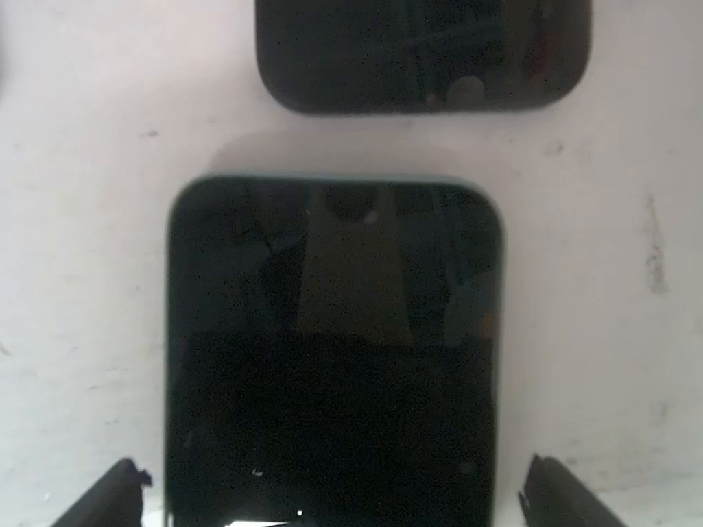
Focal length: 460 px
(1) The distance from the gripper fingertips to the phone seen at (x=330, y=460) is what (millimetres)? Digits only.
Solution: 6
